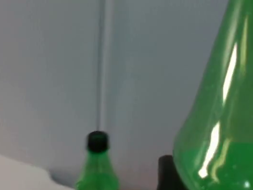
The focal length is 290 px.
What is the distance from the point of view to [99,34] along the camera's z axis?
495 millimetres

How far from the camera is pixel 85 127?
0.58 metres

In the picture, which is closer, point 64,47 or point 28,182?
point 64,47

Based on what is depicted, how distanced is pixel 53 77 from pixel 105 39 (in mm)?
135

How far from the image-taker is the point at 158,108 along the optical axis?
1.653ft

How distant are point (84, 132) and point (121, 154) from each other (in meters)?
0.08

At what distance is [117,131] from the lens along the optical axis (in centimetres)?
55.4

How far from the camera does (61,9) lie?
508 mm

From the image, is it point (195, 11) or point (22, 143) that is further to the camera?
point (22, 143)

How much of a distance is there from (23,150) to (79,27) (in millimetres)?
327

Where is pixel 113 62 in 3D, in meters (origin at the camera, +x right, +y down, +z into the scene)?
(-0.022, -0.056, 0.503)

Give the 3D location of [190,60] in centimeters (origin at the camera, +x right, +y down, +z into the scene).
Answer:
(9.8, -5.3, 45.3)

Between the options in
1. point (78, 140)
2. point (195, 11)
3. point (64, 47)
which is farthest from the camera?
point (78, 140)

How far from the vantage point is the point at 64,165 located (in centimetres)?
63.7

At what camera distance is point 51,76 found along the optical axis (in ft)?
1.84

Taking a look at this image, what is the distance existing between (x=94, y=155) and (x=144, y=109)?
0.17 m

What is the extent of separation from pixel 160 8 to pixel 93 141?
0.22 m

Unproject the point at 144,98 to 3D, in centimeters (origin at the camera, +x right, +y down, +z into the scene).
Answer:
(3.0, 0.7, 50.7)

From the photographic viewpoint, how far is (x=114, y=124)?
1.802 feet

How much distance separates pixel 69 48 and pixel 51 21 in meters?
0.06

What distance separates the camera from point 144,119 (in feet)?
1.71

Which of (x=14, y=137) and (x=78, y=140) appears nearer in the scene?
(x=78, y=140)

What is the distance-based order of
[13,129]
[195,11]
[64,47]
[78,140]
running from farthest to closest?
[13,129] → [78,140] → [64,47] → [195,11]
